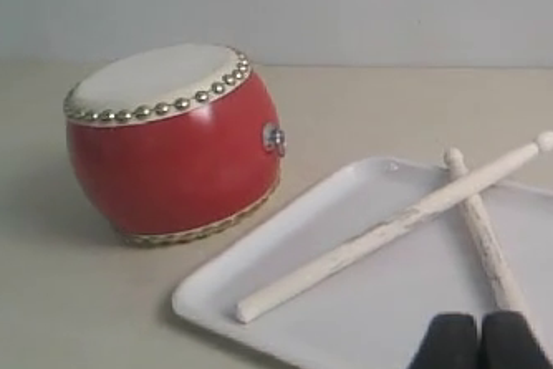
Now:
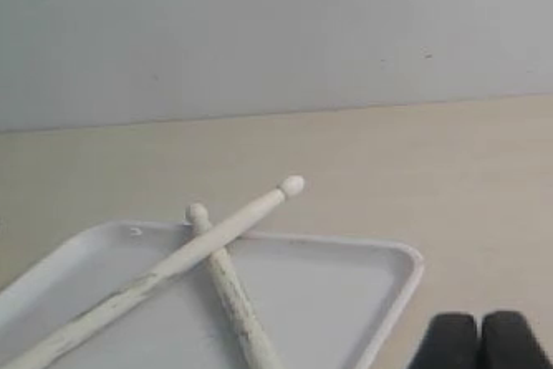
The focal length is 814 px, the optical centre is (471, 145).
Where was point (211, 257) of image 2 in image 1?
[466, 201]
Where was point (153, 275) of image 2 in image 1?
[415, 211]
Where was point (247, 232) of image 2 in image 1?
[501, 181]
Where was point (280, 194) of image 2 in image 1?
[535, 148]
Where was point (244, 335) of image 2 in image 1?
[496, 279]
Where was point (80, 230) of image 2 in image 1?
[351, 161]
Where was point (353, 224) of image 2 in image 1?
out of view
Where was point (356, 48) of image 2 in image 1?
out of view
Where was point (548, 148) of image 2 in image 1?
out of view
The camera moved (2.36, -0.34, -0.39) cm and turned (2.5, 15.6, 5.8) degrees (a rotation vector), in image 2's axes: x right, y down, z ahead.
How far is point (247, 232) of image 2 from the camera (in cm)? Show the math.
Same point in image 1: (501, 181)
Lens distortion: small
Corrected for the turn = (501, 181) rotated by (-2.5, -15.6, -5.8) degrees = (281, 226)
Parallax in x = 281 - 247 = 34 px
Pixels from centre = 281 - 471 = -190 px
Depth = (focal length * move right - pixels from centre * move ahead) / parallax = (814 * 2.36 - (-190) * (-0.39)) / 34 = (1921.04 - 74.1) / 34 = 1846.94 / 34 = 54.3 cm
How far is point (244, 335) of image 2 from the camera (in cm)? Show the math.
Same point in image 1: (496, 279)
Lens distortion: small
Corrected for the turn = (496, 279) rotated by (-2.5, -15.6, -5.8) degrees = (286, 328)
Parallax in x = 286 - 244 = 42 px
Pixels from centre = 286 - 471 = -185 px
Depth = (focal length * move right - pixels from centre * move ahead) / parallax = (814 * 2.36 - (-185) * (-0.39)) / 42 = (1921.04 - 72.15) / 42 = 1848.89 / 42 = 44.0 cm
